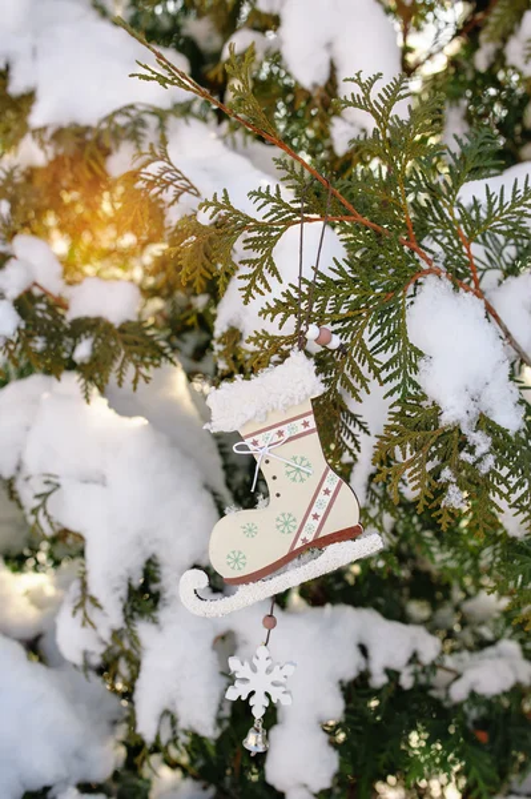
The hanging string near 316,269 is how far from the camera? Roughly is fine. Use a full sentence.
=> The camera sees the hanging string near 316,269 at a depth of 0.43 m.
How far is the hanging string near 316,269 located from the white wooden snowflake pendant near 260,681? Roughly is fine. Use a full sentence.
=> From the hanging string near 316,269 to the white wooden snowflake pendant near 260,681 it is 0.19 m.
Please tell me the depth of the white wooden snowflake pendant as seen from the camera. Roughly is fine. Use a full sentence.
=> The distance between the camera and the white wooden snowflake pendant comes out to 0.46 m.
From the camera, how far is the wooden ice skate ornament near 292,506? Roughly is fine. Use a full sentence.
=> The estimated depth of the wooden ice skate ornament near 292,506 from the camera is 0.43 m.
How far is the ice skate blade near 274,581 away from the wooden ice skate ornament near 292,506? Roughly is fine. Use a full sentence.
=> The distance separating the ice skate blade near 274,581 and the wooden ice skate ornament near 292,506 is roughly 0.03 m.
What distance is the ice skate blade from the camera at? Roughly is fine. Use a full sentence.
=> The camera is separated from the ice skate blade by 0.43 m.
